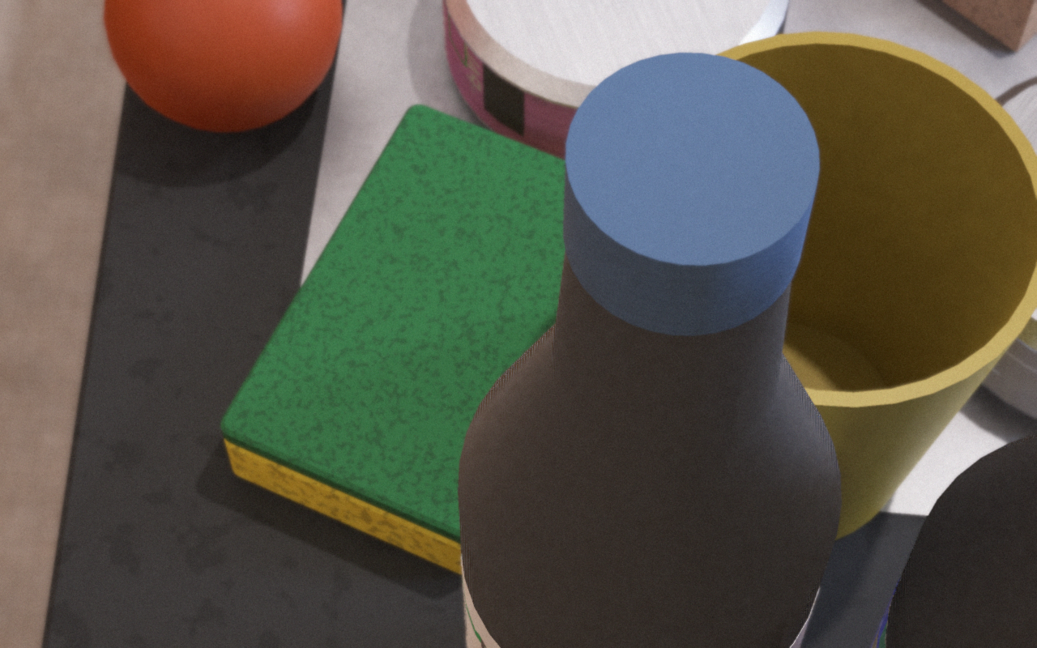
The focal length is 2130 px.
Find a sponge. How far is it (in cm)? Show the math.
Position in the image: (406, 333)
Endpoints: (333, 517), (486, 129)
Size in the image = sqrt((486 - 333)^2 + (517 - 129)^2) = 417 px
Physical size: about 9.8 cm
Distance from the camera = focal length * physical size / size in the image = 2130 * 9.8 / 417 = 50.1 cm
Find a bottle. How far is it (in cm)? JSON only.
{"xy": [660, 387], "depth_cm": 27.2}
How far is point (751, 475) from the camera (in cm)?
29.7
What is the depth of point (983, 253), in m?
0.432
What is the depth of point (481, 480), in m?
0.322
